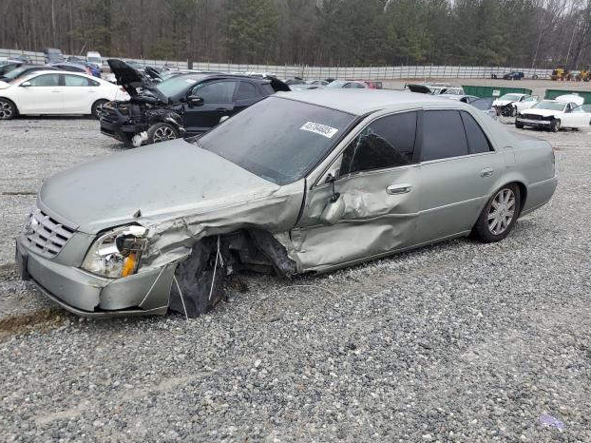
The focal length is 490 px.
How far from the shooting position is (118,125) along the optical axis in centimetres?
931

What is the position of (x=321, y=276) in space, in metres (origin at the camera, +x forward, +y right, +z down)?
(4.16, 0.22, 0.46)

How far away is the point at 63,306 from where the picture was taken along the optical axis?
3.02m

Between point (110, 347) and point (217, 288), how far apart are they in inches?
32.3

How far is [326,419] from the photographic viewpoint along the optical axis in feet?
8.37

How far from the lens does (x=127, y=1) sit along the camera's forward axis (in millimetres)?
64780

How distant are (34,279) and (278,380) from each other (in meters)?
1.71

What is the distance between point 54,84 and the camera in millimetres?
13388

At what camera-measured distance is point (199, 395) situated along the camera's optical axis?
265 centimetres

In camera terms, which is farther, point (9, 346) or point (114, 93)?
point (114, 93)

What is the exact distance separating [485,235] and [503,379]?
2388 millimetres

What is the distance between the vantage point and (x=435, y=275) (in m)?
4.38

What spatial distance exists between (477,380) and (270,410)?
4.23 feet

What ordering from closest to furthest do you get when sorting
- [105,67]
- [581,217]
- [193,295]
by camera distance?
1. [193,295]
2. [581,217]
3. [105,67]

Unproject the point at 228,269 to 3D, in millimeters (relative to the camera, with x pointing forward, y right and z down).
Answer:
(3686, -505, 362)

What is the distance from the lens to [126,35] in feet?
224

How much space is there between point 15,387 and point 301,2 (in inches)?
3248

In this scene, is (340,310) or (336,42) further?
(336,42)

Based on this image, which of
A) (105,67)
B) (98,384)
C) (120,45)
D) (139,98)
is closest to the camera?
(98,384)

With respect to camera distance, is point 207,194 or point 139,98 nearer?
point 207,194

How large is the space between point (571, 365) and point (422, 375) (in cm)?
105

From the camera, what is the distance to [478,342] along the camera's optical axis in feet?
11.0

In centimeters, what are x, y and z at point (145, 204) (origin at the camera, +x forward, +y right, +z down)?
(317, -97, -11)
